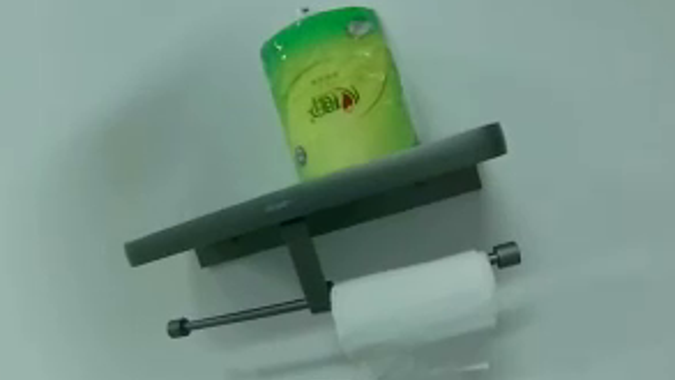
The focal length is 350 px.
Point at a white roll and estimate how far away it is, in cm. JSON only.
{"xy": [427, 316], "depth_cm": 21.3}
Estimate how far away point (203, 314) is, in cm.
35.8
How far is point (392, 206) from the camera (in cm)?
29.8
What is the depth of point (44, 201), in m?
0.394
